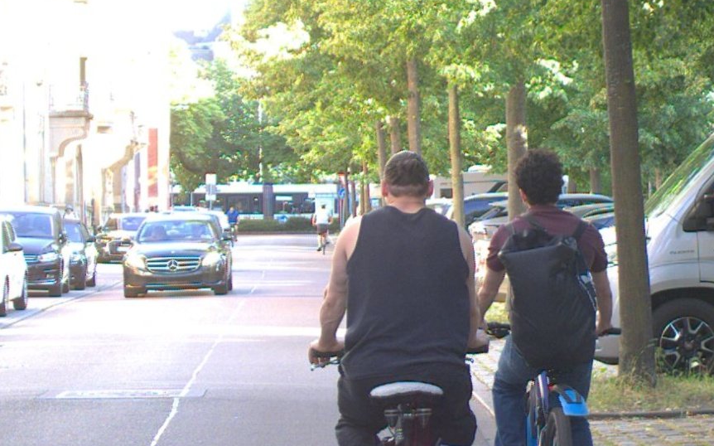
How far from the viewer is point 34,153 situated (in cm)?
7798

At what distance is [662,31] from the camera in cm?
2157

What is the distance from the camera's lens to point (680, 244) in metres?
22.2

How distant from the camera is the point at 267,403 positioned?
2145 cm

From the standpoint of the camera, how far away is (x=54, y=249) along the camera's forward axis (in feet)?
168

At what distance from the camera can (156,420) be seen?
19.9 metres

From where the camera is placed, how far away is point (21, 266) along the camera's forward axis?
137 ft

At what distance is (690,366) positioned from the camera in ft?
72.7
